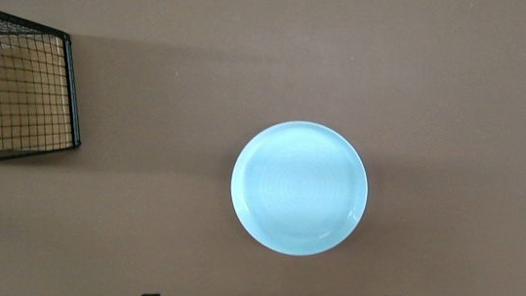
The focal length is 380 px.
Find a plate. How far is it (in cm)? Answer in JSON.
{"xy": [298, 184], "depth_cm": 52.8}
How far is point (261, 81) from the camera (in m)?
0.509
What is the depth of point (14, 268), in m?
0.571
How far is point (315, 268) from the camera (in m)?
0.549
